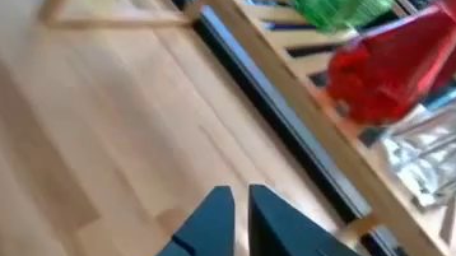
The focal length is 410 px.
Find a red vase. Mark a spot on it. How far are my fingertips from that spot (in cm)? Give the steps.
Where the fingertips would meet: at (241, 203), depth ≈ 10.9 cm
Red vase: at (385, 68), depth ≈ 27.5 cm
Ahead = object depth - fingertip depth = 27.5 - 10.9 = 16.6 cm
Right of the fingertips ≈ 11.2 cm
Down from the fingertips ≈ -6.2 cm
Distance = √(ahead² + right² + down²) = √(16.6² + 11.2² + (-6.2)²) = 21.0 cm
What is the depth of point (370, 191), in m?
0.267
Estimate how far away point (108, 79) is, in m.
0.428
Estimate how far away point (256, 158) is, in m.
0.510
